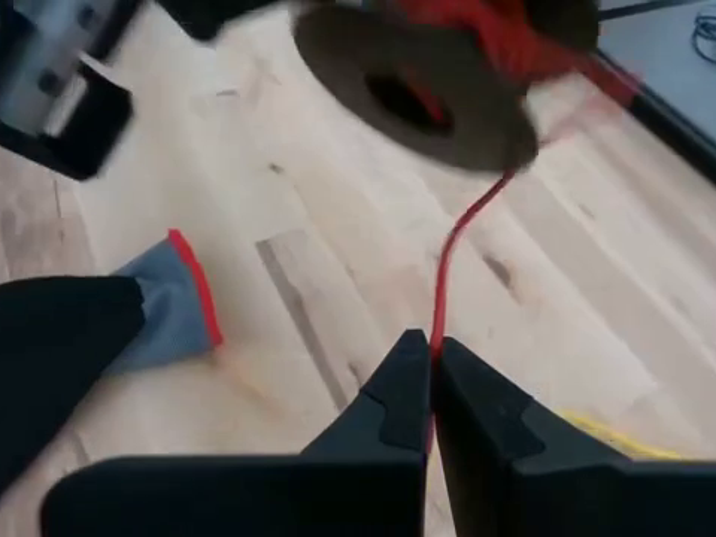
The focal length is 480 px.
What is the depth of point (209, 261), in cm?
29.7
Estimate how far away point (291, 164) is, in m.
0.351
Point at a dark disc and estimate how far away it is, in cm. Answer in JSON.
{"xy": [375, 57], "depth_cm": 11.6}
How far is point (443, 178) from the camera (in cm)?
36.1
